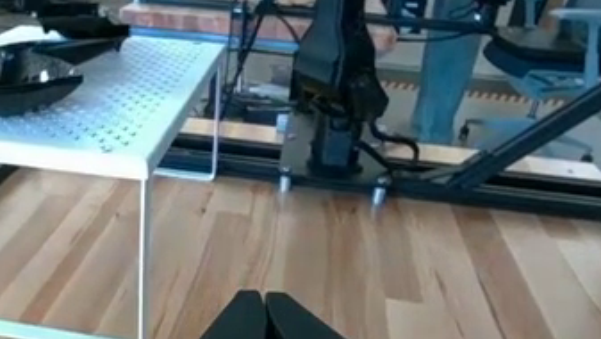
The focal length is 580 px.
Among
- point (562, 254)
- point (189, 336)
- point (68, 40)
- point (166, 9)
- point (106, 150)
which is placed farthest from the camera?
point (166, 9)

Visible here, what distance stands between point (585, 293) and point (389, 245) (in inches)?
6.88

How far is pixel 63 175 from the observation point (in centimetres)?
63.7

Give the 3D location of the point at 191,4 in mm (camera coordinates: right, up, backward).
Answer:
(-322, 479, -1703)

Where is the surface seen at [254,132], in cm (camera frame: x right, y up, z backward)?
(-6.7, 4.9, -80.5)

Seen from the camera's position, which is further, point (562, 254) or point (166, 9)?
point (166, 9)

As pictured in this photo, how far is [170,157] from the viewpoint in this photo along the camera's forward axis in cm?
68.3

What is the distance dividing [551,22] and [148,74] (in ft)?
9.533

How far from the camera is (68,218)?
0.553m

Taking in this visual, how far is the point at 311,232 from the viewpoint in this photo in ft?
1.922

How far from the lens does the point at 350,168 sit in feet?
2.243

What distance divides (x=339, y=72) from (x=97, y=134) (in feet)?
1.043

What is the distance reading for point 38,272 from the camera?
0.469 m

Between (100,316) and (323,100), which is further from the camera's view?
(323,100)

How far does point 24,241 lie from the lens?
0.506 metres

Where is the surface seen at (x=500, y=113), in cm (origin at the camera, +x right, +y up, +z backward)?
(100.1, 27.7, -315.6)

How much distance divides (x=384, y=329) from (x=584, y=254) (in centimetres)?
26.4

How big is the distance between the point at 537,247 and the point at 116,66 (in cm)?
45.0

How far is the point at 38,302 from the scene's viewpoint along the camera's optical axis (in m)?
0.432

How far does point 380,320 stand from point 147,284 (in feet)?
0.656

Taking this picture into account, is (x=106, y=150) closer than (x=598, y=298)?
Yes

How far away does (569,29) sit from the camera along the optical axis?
2771 millimetres

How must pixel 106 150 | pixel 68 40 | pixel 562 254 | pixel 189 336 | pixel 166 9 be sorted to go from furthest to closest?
1. pixel 166 9
2. pixel 562 254
3. pixel 68 40
4. pixel 189 336
5. pixel 106 150
